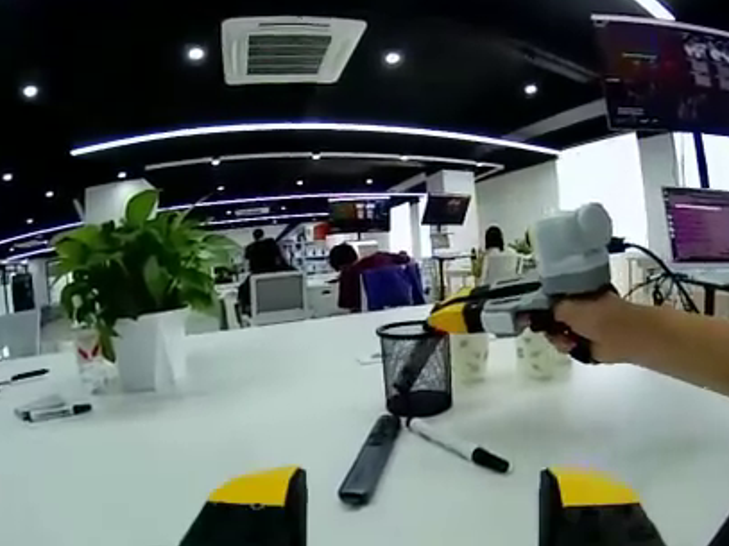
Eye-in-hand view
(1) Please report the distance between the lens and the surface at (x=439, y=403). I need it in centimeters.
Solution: 40.8 centimeters
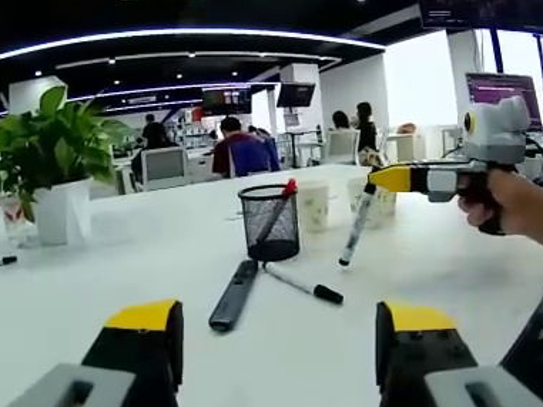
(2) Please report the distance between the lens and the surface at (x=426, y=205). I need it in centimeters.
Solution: 61.3 centimeters
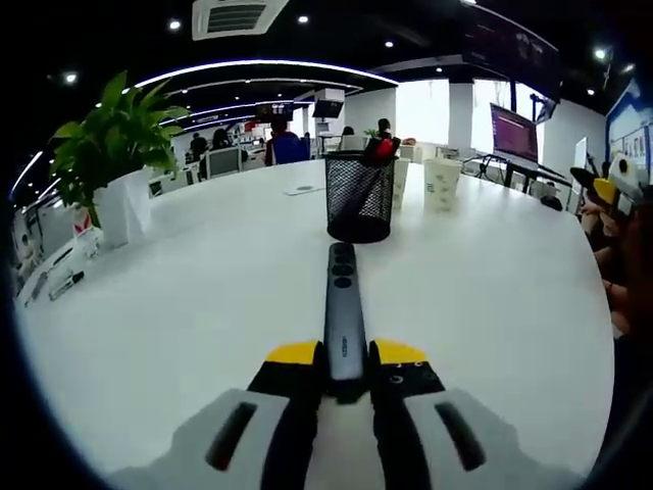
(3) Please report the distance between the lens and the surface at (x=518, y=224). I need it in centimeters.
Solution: 31.2 centimeters
